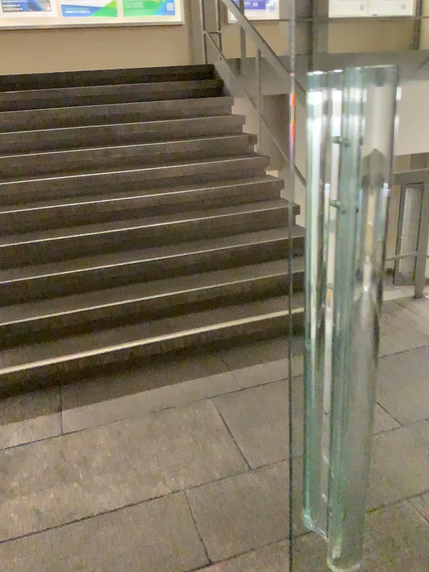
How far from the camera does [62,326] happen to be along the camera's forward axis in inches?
117

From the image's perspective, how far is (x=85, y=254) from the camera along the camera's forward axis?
132 inches

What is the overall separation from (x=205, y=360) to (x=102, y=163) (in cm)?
205

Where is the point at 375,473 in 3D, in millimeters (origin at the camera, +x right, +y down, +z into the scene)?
(677, 812, 1986)

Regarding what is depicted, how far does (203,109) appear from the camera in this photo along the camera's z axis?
4773 mm

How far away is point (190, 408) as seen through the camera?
2.47 meters

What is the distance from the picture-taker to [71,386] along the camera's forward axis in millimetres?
2701

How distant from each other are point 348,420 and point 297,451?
105 cm

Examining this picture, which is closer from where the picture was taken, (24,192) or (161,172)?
(24,192)

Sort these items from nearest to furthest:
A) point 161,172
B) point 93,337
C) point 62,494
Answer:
point 62,494
point 93,337
point 161,172

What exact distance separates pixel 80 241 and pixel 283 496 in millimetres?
2255

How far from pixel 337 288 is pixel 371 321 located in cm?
9

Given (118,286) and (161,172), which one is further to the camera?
(161,172)

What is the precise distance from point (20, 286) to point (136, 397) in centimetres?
118

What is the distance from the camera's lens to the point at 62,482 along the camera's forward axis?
204 cm

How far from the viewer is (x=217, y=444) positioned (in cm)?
220

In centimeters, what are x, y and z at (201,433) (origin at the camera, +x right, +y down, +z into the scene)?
(-6, 74, 228)

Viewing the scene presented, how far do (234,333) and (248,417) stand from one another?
2.48 feet

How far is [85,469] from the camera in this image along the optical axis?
210 centimetres

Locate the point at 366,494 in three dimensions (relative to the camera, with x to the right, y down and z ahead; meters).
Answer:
(0.60, 0.85, 1.88)

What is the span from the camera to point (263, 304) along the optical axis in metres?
3.21

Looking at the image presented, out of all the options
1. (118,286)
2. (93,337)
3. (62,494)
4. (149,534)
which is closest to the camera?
(149,534)

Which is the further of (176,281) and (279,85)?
(279,85)
